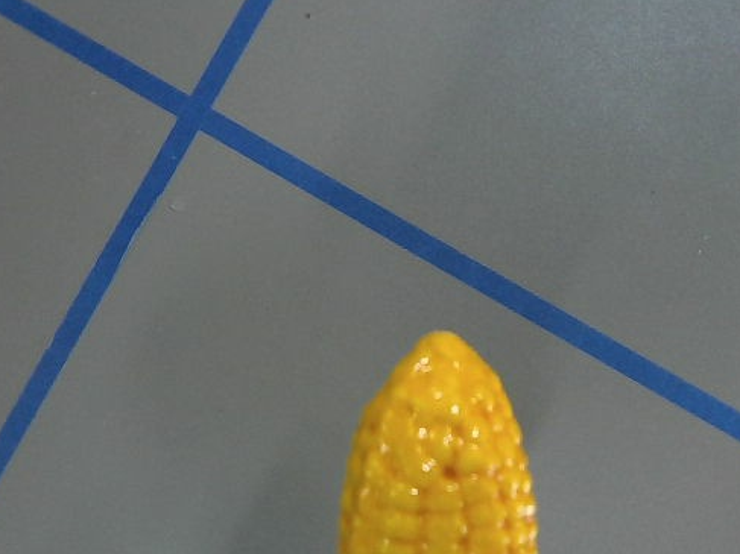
distance from camera to pixel column 201, row 491 (millimeters): 296
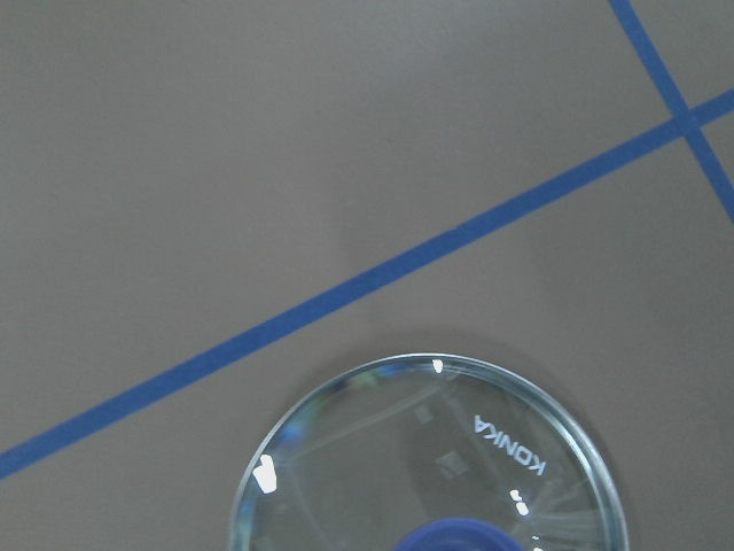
distance from camera to pixel column 165, row 277 (millimeters): 244
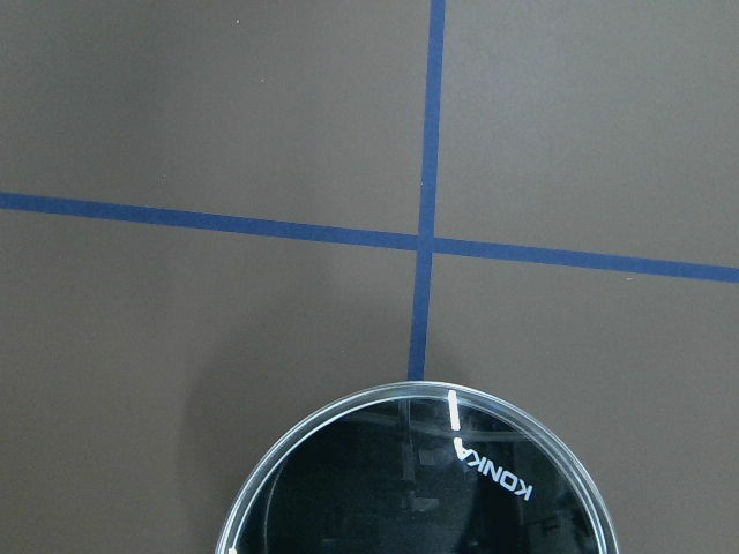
distance from camera to pixel column 52, row 487 (millimeters): 303
